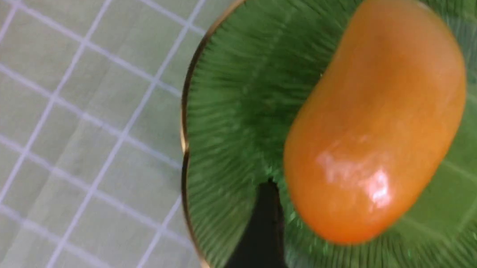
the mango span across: 5.8 cm
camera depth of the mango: 15.3 cm
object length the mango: 10.2 cm
